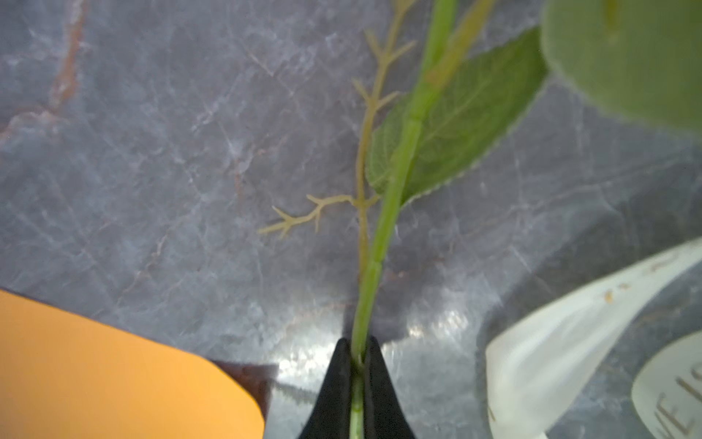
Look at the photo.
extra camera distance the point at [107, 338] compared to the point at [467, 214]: 1.1 in.
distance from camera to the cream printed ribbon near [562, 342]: 3.2 in.
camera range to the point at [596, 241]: 3.2 in.
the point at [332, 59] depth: 3.0 in.
